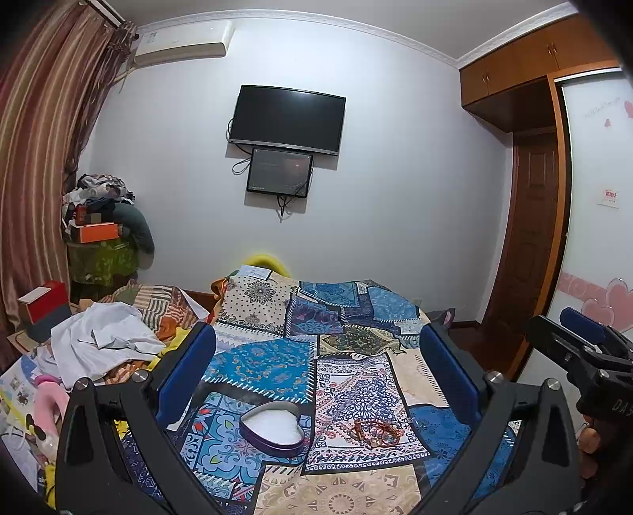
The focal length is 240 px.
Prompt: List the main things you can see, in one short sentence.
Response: I can see a bed with a patchwork cover, a heart-shaped container, some beads, a wall-mounted screen, an air conditioner, curtains, a pile of clothes and a wooden door.

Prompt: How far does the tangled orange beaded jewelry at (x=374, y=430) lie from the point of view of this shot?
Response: 29.4cm

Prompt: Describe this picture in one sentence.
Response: Black gripper jaws with blue pads reach over a patchwork bedspread holding a heart-shaped container and some beads, in a cluttered bedroom with a screen on the pale wall.

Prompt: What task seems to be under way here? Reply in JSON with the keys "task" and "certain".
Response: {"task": "possibly putting the beaded jewelry into the heart-shaped container", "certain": false}

